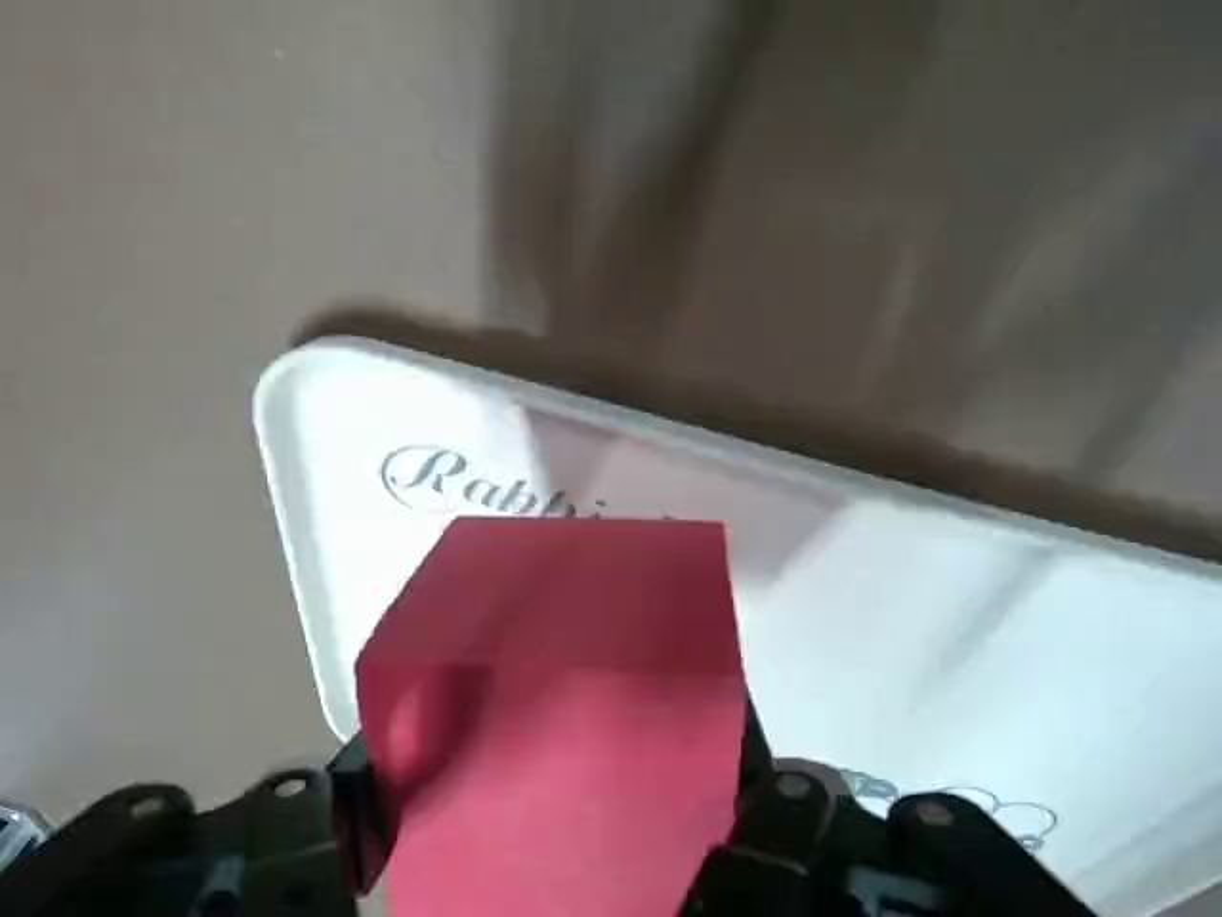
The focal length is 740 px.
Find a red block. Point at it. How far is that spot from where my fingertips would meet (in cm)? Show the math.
Where the fingertips would meet: pixel (575, 709), depth ≈ 15.6 cm
Red block: pixel (562, 696), depth ≈ 11.3 cm
Ahead = object depth − fingertip depth = 11.3 − 15.6 = -4.3 cm
Right of the fingertips ≈ 0.0 cm
Down from the fingertips ≈ -1.6 cm
Straight-line distance = √(ahead² + right² + down²) = √((-4.3)² + 0.0² + (-1.6)²) = 4.6 cm
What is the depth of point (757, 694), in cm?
23.6
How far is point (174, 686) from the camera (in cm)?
33.7
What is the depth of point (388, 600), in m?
0.248
